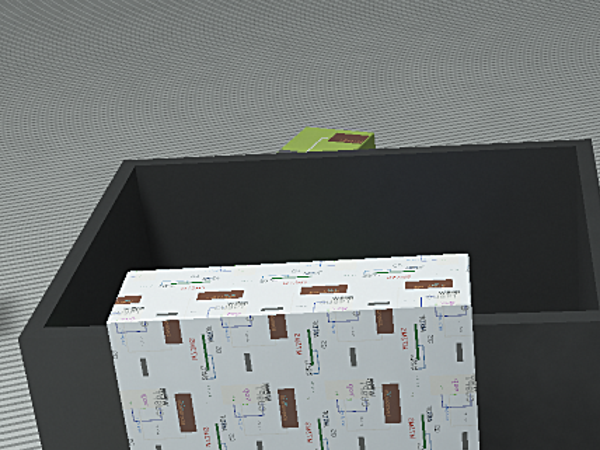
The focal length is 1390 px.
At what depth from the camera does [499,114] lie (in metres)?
1.801

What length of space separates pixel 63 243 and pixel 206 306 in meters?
0.850

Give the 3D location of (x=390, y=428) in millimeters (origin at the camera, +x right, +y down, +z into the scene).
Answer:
(50, 113, 772)

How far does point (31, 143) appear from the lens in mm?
1875

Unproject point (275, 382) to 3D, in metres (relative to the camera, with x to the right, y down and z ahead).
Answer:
(-0.013, 0.087, 0.765)

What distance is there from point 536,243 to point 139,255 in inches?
13.37

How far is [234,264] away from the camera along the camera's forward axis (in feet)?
4.006

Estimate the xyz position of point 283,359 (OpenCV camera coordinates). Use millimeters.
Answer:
(-9, 74, 758)

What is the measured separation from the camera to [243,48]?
2.153 m

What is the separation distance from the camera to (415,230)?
118.5cm

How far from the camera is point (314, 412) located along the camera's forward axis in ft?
2.532

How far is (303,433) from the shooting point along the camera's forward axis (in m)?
0.779

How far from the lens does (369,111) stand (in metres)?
1.857

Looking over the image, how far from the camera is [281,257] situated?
1.212 meters

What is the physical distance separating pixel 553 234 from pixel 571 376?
0.289 metres
